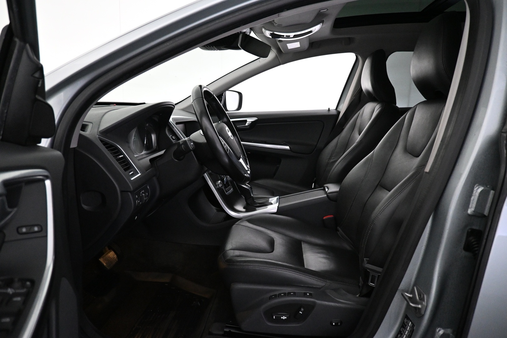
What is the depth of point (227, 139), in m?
1.131
